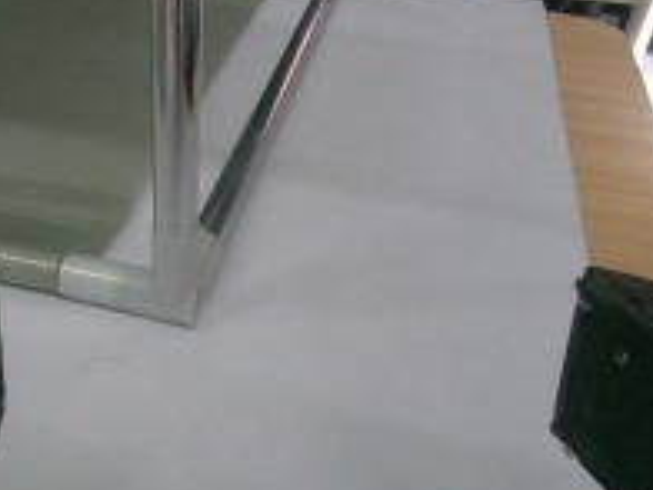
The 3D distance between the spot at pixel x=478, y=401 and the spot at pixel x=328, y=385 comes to 3.4 cm.
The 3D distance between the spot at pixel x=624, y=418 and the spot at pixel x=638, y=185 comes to 19.9 cm.
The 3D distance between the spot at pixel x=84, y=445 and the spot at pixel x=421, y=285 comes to 10.1 cm.
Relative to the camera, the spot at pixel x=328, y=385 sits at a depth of 17.0 cm.
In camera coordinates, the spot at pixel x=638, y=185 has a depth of 27.2 cm.
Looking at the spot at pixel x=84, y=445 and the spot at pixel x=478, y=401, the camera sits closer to the spot at pixel x=84, y=445.
